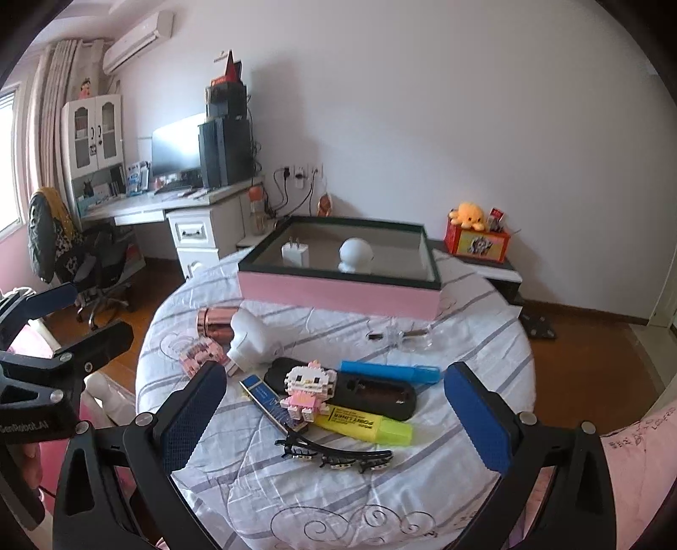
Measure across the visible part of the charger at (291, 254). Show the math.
Physical span ≈ 4.4 cm
Edge pixels: (281, 254), (308, 254)
Span in the image = 308 - 281 = 27 px
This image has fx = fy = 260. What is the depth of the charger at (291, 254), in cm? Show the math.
Distance = focal length * physical span / span in the image = 260 * 4.4 / 27 = 42.4 cm
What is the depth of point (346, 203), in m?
1.43
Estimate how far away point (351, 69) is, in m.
1.01
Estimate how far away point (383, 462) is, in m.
0.17
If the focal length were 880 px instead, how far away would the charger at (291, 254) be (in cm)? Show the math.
Distance = focal length * physical span / span in the image = 880 * 4.4 / 27 = 143.4 cm
